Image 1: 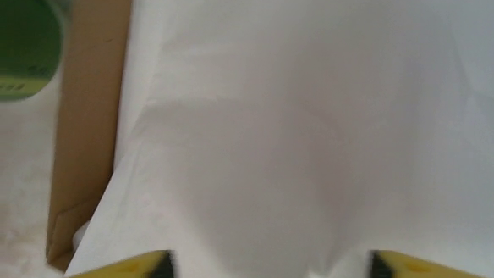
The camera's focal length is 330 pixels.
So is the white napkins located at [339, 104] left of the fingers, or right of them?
right
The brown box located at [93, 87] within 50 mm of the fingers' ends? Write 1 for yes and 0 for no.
0
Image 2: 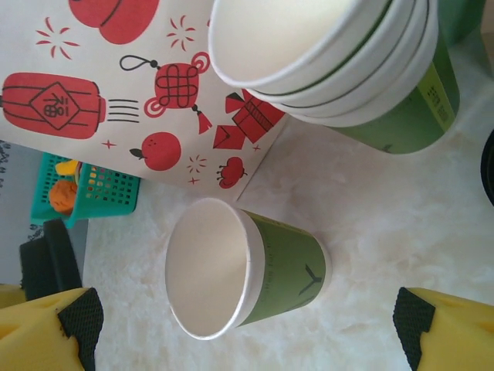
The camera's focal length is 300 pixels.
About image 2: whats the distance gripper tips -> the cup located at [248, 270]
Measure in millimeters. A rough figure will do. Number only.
72
